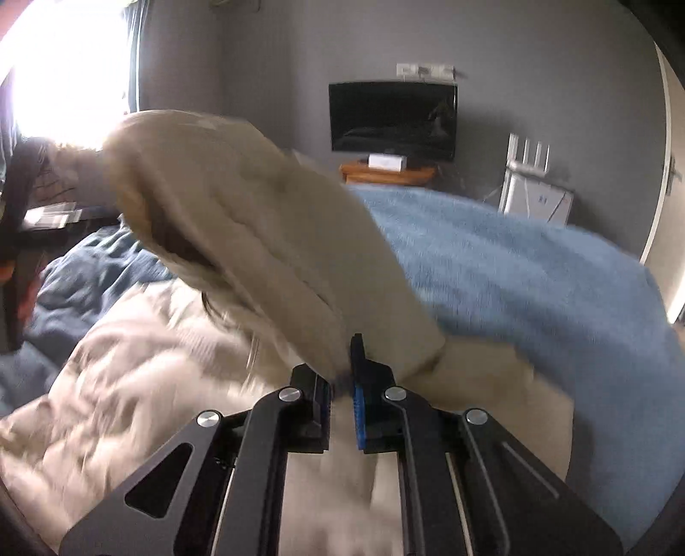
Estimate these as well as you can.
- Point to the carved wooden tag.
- Not visible
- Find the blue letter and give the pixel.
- Blue letter not found
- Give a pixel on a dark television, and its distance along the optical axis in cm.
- [394, 116], 118.0 cm
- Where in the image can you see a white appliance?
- [535, 193]
